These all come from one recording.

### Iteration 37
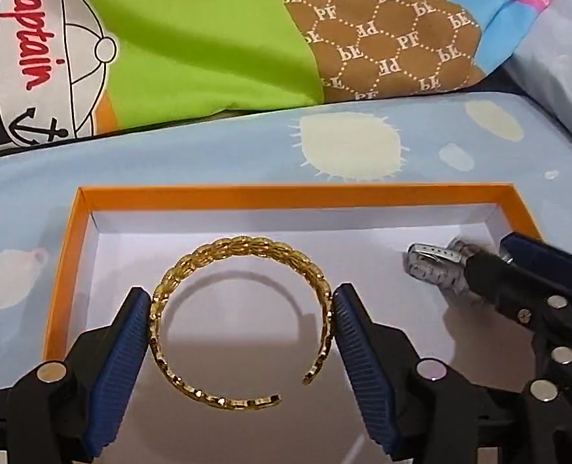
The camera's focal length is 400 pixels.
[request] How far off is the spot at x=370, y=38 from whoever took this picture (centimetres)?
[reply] 26.7 cm
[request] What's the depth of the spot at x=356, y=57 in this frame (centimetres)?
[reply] 26.2 cm
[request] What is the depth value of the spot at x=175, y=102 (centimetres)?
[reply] 24.3 cm

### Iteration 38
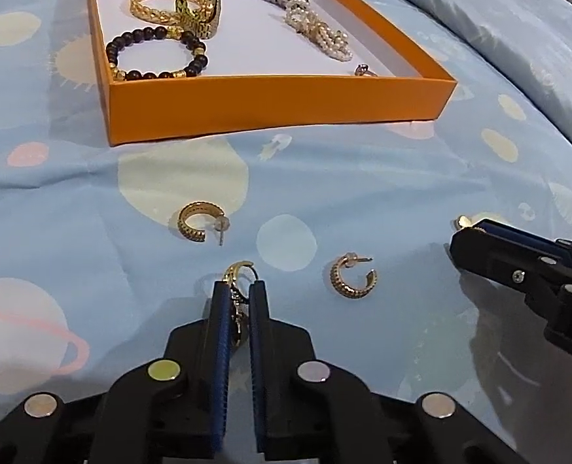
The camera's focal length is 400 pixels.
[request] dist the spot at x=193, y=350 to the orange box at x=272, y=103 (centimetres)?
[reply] 12.7 cm
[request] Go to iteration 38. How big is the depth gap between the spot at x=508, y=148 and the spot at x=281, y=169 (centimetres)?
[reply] 8.4 cm
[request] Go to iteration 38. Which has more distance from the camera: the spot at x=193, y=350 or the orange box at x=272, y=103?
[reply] the orange box at x=272, y=103
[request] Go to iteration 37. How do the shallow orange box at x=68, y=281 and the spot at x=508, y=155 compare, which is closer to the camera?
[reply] the shallow orange box at x=68, y=281
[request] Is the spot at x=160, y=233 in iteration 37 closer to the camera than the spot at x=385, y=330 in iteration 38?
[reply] nope
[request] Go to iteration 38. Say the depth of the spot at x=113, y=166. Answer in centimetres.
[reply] 15.3 cm
